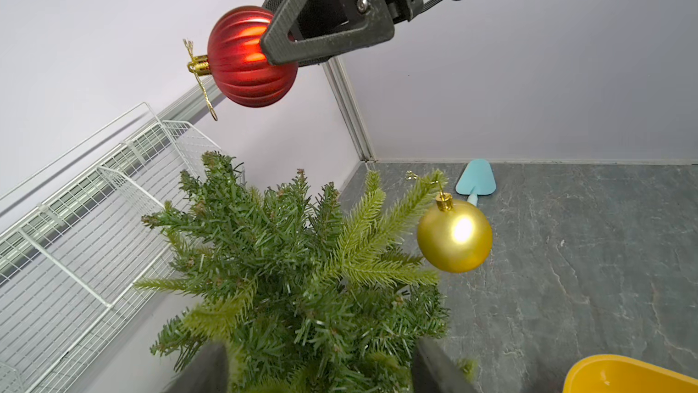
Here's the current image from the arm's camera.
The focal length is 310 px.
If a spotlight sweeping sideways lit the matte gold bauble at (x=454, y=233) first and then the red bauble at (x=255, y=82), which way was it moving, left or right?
Left
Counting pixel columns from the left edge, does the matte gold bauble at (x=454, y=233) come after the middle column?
Yes
